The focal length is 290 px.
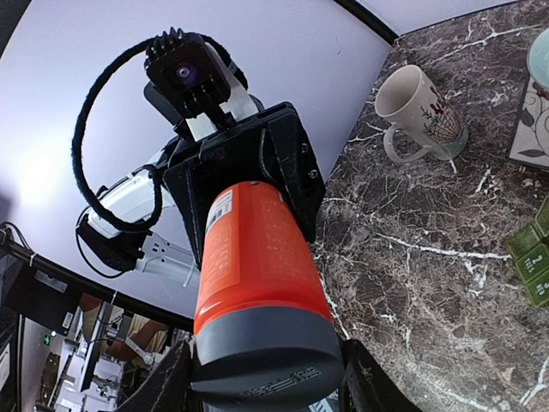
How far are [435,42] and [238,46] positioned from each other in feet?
1.552

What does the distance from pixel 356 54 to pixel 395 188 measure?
465 mm

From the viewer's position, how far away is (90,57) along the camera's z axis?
56.2cm

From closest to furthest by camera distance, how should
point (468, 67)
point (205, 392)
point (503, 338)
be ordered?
point (205, 392)
point (503, 338)
point (468, 67)

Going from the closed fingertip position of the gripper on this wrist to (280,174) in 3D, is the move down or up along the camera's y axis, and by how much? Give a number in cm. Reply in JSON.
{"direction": "up", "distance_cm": 7.0}

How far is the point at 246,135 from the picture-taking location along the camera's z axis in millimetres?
184

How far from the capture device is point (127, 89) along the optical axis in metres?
0.607

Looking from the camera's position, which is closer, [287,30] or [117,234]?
[117,234]

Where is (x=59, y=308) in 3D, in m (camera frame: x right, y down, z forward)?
(-0.636, 0.313, 0.712)

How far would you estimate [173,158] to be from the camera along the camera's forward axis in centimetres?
20.8

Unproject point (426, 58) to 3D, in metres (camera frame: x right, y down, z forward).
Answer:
(0.357, -0.329, 0.530)

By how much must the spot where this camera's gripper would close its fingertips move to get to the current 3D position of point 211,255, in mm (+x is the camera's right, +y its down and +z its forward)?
(-23, -32, 25)

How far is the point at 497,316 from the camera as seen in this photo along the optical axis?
9.43 inches

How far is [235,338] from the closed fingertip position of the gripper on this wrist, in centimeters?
2.4

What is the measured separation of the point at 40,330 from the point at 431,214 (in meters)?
5.102

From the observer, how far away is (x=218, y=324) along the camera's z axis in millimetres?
84

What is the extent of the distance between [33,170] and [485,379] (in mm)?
946

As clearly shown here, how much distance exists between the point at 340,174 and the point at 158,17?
23.36 inches

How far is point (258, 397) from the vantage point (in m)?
0.083

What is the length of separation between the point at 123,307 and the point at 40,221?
32.5cm

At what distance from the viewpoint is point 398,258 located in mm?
419

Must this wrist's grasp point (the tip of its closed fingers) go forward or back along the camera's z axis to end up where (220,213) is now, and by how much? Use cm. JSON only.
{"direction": "forward", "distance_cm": 4.9}

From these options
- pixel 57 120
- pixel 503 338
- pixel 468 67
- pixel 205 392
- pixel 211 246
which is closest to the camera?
pixel 205 392

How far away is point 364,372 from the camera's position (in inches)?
2.79

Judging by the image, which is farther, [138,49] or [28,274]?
[28,274]

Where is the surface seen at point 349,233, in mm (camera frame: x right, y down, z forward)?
(162, 53, 558)

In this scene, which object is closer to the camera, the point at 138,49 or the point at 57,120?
the point at 138,49
